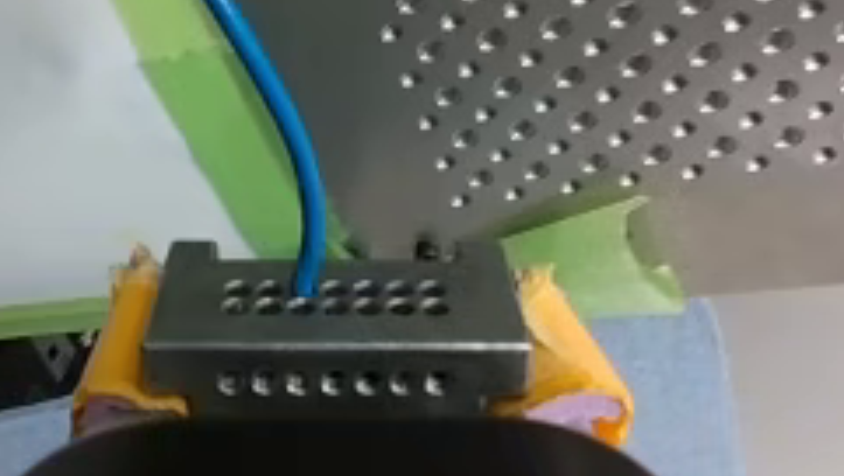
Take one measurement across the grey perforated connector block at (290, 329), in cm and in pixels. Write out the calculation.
True size: about 3.8 cm
Edge pixels: (152, 329), (523, 329)
Apparent size = 523 - 152 = 371 px
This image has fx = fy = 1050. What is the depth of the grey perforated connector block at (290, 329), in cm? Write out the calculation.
Distance from the camera = focal length * true size / apparent size = 1050 * 3.8 / 371 = 10.8 cm
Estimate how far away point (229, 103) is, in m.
0.374
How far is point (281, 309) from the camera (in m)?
0.110
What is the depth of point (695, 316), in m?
0.425
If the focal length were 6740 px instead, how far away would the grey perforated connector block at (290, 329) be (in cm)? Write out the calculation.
Distance from the camera = focal length * true size / apparent size = 6740 * 3.8 / 371 = 69.0 cm
